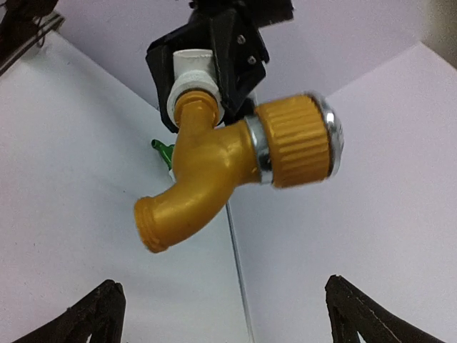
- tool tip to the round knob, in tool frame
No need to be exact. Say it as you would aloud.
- three centimetres right / six centimetres up / two centimetres forward
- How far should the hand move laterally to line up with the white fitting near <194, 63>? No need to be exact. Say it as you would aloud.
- two centimetres left
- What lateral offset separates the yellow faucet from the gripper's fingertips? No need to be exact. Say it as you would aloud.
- two centimetres right
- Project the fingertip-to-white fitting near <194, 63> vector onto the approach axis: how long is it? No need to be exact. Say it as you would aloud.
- eleven centimetres
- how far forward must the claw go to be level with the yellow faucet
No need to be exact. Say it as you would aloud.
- two centimetres
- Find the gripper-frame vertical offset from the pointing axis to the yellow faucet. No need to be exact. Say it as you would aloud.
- six centimetres up
